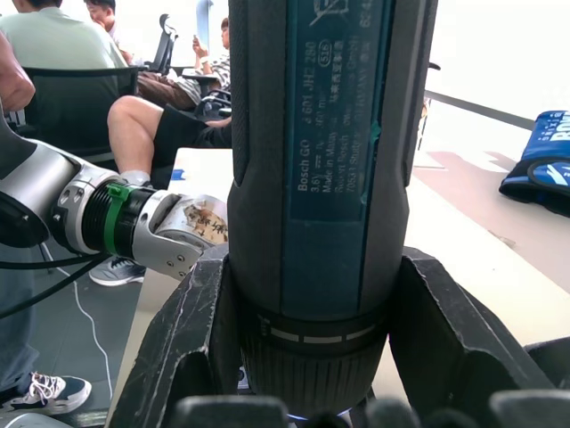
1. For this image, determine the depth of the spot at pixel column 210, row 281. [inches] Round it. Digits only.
3
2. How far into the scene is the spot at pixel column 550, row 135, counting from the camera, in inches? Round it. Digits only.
23
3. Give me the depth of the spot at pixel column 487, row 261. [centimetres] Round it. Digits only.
35
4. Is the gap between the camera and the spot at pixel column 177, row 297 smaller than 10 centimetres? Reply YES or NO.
YES
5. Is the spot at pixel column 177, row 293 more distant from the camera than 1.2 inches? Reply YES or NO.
YES
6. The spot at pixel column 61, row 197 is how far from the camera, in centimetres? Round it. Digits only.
24
